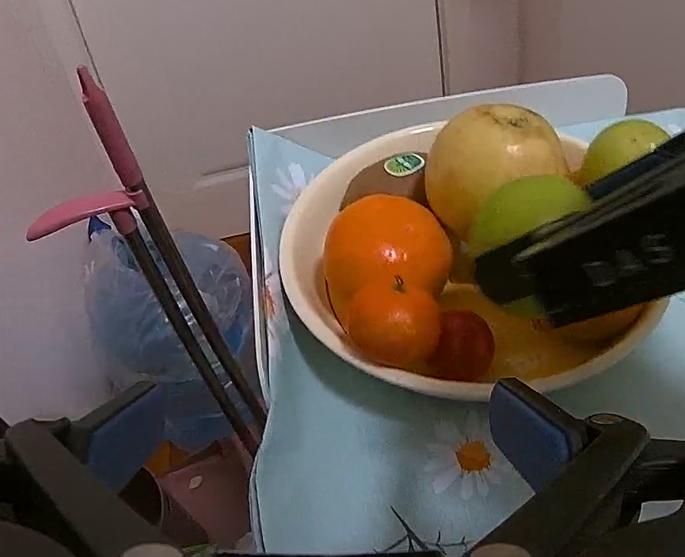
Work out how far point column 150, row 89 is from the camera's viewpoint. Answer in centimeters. Point column 150, row 89 sits about 120.4 cm away.
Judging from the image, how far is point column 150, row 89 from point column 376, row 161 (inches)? Best guess: 40.4 in.
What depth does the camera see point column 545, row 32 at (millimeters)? Maybe 1097 mm.
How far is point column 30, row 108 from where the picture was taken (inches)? The depth is 37.7 in.
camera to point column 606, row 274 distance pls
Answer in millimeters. Maybe 111 mm.
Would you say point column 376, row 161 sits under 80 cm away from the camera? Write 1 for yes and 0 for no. 1
